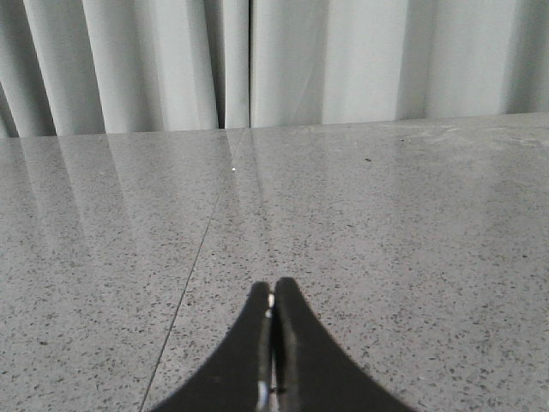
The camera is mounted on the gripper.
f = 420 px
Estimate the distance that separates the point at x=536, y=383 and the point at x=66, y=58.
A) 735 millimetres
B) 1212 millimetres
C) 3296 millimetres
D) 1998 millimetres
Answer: A
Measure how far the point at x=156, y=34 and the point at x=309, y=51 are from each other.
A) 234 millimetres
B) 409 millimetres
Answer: A
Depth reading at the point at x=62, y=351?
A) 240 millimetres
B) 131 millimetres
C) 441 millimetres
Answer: A
